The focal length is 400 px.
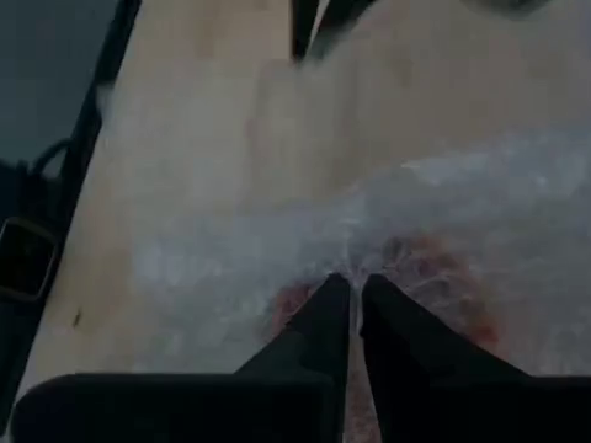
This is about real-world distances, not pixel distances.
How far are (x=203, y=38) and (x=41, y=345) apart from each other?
0.275 meters

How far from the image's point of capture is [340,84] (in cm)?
32.3

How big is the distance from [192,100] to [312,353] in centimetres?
30.8

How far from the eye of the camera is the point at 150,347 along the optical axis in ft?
0.819

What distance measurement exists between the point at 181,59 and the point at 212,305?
0.221 metres

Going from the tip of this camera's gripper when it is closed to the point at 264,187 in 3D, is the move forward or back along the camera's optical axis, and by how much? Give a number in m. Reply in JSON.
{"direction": "forward", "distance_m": 0.183}

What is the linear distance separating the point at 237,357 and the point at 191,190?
12.5 centimetres

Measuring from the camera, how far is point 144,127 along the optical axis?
0.322 meters

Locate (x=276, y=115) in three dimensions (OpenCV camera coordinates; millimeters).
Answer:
(-15, -85, 319)

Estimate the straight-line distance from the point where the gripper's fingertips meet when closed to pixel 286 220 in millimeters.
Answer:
172

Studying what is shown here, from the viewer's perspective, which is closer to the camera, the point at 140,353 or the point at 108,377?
the point at 108,377

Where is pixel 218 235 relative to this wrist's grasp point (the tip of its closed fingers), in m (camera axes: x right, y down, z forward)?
(-0.068, -0.009, 0.170)

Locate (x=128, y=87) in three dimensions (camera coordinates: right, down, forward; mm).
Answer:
(-140, -112, 339)

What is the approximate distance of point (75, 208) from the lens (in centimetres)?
29.3

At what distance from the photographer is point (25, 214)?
274mm

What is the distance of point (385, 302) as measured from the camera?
0.084 meters

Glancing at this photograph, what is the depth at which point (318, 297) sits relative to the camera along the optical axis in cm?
8.7

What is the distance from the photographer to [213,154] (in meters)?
0.308

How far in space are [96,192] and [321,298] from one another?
0.865ft

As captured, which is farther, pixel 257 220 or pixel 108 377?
pixel 257 220

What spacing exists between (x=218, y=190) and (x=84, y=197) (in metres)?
0.099

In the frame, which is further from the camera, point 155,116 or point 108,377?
point 155,116

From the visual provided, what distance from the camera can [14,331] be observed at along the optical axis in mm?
256

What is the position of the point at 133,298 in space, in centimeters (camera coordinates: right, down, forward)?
(-10.5, 5.0, 26.3)

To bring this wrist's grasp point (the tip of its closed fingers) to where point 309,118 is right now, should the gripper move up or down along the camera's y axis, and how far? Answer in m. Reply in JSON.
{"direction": "up", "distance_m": 0.100}
